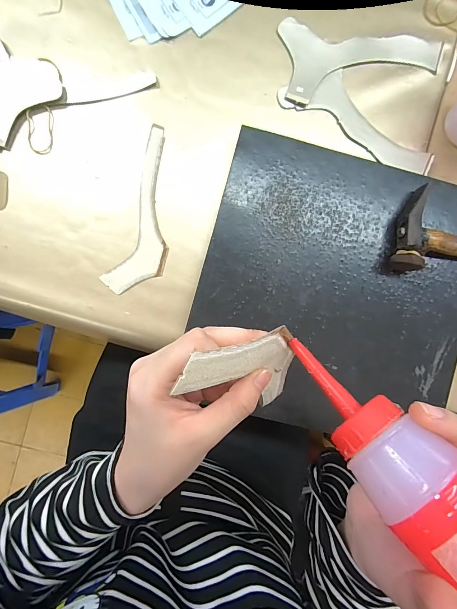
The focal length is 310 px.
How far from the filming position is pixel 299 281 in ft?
1.126

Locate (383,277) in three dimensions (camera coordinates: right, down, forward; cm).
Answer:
(17.0, -3.0, 34.6)

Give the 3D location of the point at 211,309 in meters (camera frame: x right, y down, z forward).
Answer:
(-0.018, 0.005, 0.338)

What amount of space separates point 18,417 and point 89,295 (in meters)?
0.921

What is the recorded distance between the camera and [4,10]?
0.339 metres

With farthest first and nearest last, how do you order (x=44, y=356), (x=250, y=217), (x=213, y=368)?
(x=44, y=356), (x=250, y=217), (x=213, y=368)

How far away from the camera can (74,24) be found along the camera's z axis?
0.348 m

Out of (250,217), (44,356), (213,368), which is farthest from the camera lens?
(44,356)

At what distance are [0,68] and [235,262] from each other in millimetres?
328

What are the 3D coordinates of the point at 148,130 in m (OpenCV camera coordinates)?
(-0.090, -0.196, 0.354)

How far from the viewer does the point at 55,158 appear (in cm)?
35.2

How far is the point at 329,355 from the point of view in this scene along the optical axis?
1.131 ft

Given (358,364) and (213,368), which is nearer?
(213,368)

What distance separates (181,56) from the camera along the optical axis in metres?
0.352

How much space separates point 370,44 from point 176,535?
569 millimetres

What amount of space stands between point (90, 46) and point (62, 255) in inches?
9.22

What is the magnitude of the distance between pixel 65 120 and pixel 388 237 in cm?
38.0

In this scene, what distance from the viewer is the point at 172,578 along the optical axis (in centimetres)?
26.2

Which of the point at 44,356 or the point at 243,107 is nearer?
the point at 243,107

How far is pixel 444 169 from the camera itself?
37.6 cm

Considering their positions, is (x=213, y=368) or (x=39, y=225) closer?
(x=213, y=368)

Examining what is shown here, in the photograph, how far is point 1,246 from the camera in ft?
1.135

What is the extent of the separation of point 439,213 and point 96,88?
40.5 centimetres
